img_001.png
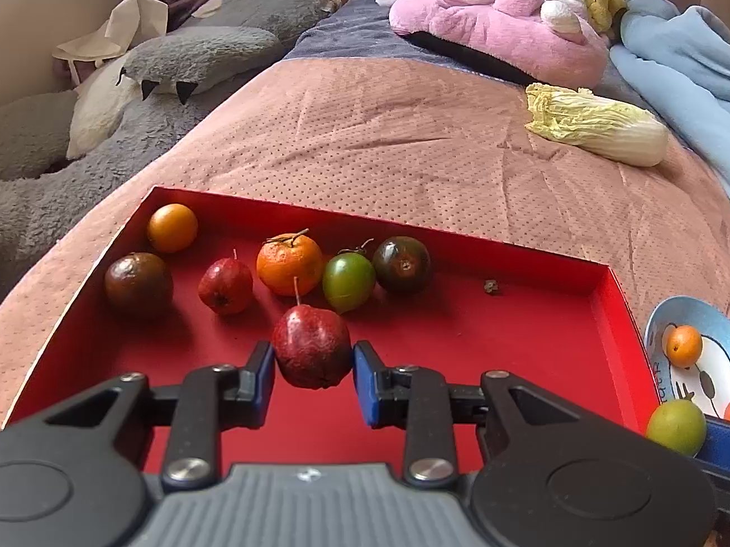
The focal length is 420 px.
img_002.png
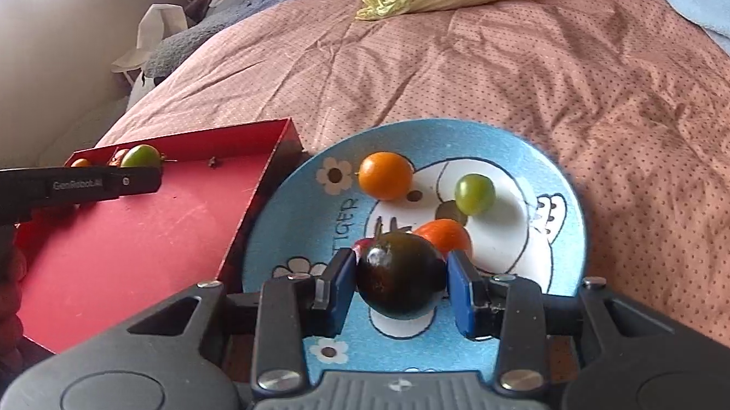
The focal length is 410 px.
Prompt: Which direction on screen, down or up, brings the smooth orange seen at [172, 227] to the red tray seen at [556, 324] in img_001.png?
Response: Down

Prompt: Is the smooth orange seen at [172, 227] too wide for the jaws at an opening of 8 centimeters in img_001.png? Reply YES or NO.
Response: NO

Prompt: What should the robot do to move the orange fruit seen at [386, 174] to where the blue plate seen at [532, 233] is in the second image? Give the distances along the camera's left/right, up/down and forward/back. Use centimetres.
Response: Right by 9.2 centimeters, down by 3.6 centimeters and back by 3.4 centimeters

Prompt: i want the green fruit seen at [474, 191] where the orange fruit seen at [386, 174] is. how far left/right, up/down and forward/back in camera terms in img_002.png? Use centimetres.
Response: Left by 5.6 centimeters, up by 1.1 centimeters and forward by 2.2 centimeters

